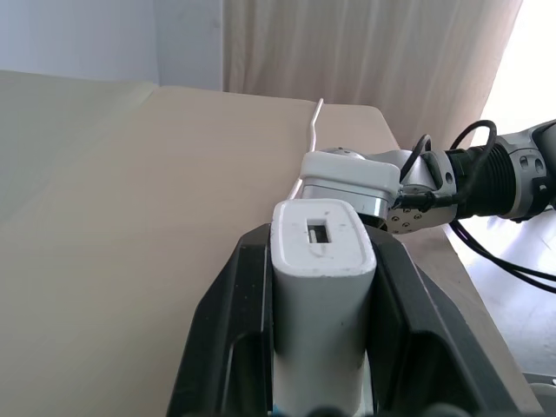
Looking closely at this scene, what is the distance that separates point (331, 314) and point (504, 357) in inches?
8.92

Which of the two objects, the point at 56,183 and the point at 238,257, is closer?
the point at 238,257

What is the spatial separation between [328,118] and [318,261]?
1.829ft

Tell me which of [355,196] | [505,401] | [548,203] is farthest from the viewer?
[548,203]

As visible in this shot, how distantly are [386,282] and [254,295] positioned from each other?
0.084ft

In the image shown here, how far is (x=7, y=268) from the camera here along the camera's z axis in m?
0.275

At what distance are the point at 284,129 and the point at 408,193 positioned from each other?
317 millimetres

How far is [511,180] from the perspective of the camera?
248 mm

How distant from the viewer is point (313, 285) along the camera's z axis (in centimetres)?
6.6

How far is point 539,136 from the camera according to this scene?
0.831 feet

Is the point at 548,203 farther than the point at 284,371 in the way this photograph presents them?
Yes

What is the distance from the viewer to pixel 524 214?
25.8 cm

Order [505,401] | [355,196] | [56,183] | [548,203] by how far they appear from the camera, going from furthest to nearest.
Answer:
[56,183] > [548,203] > [355,196] > [505,401]

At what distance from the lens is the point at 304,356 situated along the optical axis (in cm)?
7.4

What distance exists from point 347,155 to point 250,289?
102 millimetres

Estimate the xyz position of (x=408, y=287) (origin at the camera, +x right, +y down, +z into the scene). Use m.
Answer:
(0.025, 0.015, 0.064)

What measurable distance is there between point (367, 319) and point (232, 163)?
381 mm

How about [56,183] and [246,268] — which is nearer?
[246,268]

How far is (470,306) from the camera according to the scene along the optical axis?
266mm

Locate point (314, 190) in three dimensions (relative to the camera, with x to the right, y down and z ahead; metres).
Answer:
(0.016, -0.008, 0.150)

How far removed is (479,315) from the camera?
0.848 ft

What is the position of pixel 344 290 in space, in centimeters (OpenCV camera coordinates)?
(1.3, 1.6, 6.7)

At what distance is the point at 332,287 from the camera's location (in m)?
0.066
